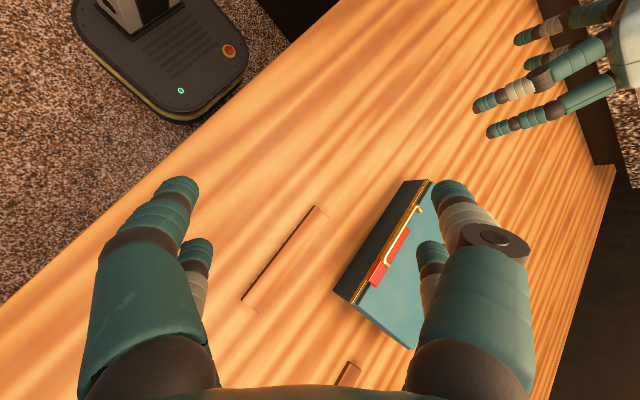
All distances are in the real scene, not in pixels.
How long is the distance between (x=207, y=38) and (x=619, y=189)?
2.008 metres

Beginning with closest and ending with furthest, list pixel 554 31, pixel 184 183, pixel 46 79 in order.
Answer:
1. pixel 184 183
2. pixel 554 31
3. pixel 46 79

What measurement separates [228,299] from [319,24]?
38.2 cm

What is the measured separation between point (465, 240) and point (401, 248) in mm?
274

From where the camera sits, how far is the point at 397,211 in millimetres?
364

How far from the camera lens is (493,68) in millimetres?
536

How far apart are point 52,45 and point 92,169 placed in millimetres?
455

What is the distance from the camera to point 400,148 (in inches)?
15.95

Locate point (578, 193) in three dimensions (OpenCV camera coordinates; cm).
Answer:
(85.7, -2.2, 78.3)

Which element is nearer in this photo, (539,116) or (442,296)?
(442,296)

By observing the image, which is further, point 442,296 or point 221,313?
point 221,313

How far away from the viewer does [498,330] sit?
0.044m

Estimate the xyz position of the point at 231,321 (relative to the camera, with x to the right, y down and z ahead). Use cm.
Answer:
(-10.5, 14.5, 28.1)

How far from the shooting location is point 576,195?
2.542ft

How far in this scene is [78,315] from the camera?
0.717 ft

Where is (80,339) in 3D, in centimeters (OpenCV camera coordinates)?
(-22.3, 13.0, 21.9)

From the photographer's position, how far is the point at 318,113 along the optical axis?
331 millimetres

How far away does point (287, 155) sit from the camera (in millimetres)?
311

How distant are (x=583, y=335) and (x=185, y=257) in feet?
4.824

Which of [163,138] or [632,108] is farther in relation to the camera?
[163,138]

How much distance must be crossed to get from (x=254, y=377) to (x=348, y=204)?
0.840 feet

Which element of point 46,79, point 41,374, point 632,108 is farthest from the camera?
point 46,79

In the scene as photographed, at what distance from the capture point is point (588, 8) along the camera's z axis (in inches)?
9.07
